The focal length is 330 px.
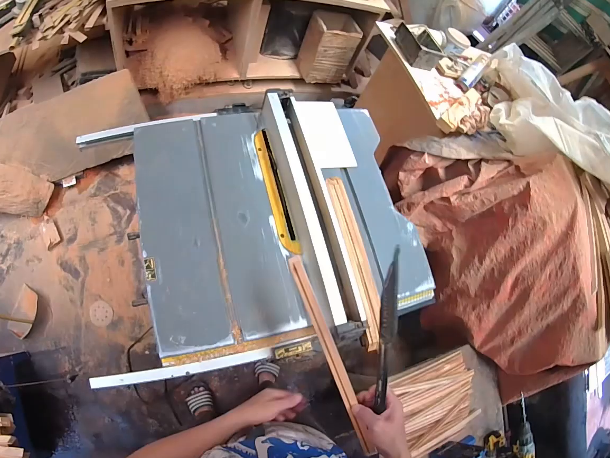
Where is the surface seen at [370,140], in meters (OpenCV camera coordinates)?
(0.191, -0.256, 0.901)

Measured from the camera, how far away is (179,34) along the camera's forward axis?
54.50 inches

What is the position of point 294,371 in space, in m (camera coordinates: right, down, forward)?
(-0.045, 0.702, 1.492)

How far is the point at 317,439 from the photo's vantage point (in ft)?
1.882

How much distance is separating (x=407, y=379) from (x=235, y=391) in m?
0.791

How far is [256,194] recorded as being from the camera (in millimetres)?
740

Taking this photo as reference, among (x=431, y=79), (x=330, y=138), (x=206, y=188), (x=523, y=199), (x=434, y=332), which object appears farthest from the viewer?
(x=434, y=332)

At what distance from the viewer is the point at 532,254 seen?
3.019ft

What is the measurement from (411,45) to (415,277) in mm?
948

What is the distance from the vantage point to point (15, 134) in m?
1.158

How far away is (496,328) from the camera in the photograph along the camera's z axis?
3.505ft

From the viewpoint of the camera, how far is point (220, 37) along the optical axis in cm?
163.0

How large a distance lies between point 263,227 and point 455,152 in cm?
81.6

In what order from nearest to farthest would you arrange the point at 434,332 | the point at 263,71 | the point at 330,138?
the point at 330,138 → the point at 434,332 → the point at 263,71

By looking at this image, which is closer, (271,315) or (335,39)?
(271,315)

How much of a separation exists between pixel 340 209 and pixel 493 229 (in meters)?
0.689

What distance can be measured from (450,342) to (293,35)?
1830mm

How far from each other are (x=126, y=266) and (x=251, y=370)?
808mm

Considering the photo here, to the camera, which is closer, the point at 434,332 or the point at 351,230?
the point at 351,230

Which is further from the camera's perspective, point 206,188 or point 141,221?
point 206,188

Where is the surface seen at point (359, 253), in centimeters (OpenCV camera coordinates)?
(12.2, 5.4, 72.4)

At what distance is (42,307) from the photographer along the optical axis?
1.236m

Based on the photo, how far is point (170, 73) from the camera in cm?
131.0
